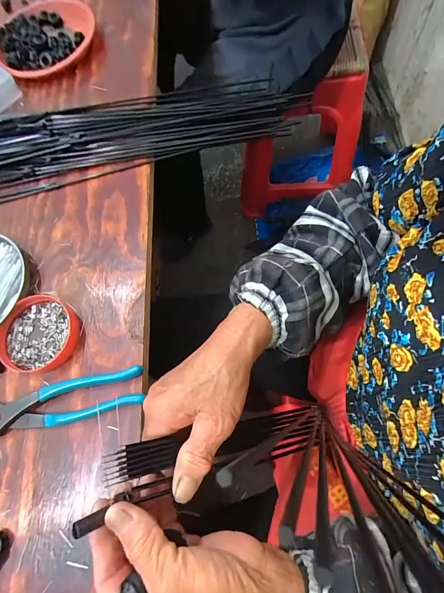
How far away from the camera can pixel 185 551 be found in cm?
17.0

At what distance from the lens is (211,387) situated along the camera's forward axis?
211 mm

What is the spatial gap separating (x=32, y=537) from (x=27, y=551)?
1.2 cm

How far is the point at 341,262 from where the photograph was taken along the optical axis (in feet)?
0.867

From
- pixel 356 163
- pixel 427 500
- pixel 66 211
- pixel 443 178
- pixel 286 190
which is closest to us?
pixel 427 500

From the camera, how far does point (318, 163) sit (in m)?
1.273

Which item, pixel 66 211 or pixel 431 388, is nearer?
pixel 431 388

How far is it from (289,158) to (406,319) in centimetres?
120.5

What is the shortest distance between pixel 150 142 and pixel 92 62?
0.200m

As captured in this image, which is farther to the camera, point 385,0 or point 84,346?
point 385,0

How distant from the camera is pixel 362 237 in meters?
0.267

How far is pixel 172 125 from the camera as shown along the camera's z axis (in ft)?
1.328

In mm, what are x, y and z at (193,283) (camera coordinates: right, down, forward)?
(-109, -46, 1196)

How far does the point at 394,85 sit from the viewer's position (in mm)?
1377

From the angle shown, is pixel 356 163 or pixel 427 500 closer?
pixel 427 500

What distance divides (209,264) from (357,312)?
903 millimetres

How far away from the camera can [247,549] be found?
18.5 centimetres

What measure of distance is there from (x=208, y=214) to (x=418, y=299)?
105.0 centimetres

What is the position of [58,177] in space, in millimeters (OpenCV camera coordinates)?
(-209, -150, 407)

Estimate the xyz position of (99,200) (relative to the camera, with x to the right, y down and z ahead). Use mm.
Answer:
(-149, -116, 385)

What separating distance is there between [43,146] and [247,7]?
0.528 m

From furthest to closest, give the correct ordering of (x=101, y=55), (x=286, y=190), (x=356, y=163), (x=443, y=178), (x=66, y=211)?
1. (x=356, y=163)
2. (x=286, y=190)
3. (x=101, y=55)
4. (x=66, y=211)
5. (x=443, y=178)

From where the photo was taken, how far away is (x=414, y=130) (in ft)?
4.040
